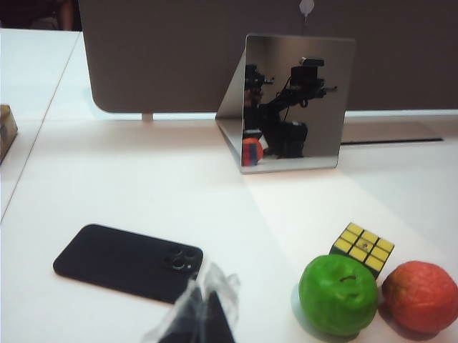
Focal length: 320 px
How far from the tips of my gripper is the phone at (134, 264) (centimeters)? 32.1 centimeters
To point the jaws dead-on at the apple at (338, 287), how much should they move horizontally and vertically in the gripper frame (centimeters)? right 10.8 centimeters; down 17.3 centimeters
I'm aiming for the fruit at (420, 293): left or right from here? right
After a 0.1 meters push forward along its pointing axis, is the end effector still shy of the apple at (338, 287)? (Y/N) Y
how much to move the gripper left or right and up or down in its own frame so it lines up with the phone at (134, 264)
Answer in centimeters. left 11.3 centimeters; down 20.4 centimeters
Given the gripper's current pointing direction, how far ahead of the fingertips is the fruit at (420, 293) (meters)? 0.170 meters
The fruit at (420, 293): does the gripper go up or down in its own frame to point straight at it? down
